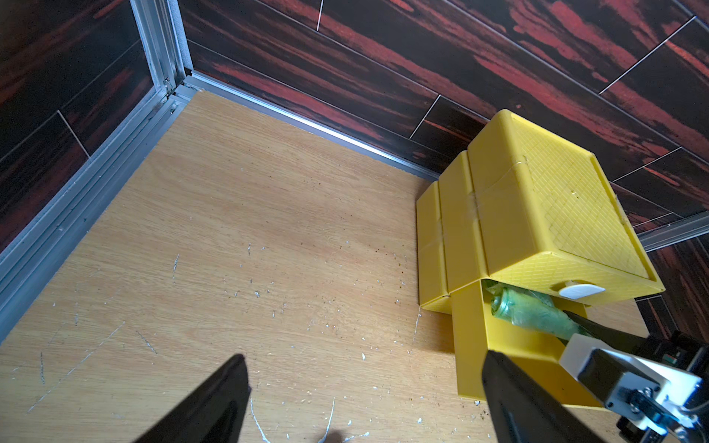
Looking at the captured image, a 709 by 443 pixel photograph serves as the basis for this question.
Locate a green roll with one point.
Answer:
(530, 311)

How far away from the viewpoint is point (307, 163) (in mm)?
466

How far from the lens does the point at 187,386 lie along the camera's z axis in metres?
0.27

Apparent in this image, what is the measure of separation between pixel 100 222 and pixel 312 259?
26.1 centimetres

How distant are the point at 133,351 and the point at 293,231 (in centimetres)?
21.7

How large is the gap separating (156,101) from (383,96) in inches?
14.87

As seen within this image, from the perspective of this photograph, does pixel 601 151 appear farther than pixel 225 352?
Yes

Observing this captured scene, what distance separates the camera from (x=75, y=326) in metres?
0.27

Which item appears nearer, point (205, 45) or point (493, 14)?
point (493, 14)

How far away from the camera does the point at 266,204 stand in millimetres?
400

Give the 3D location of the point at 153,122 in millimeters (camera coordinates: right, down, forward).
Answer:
(-314, -145, 403)

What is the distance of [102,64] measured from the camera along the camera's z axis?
0.34m

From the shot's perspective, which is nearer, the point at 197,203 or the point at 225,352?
the point at 225,352

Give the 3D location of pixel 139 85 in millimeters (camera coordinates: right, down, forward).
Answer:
(-335, -199, 404)

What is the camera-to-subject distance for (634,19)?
304 mm

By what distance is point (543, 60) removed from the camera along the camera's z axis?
0.36 meters

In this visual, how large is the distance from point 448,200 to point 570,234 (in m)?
0.16

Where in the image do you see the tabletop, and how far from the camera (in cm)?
[228,248], 35.1 cm

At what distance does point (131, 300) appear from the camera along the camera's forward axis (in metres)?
0.29
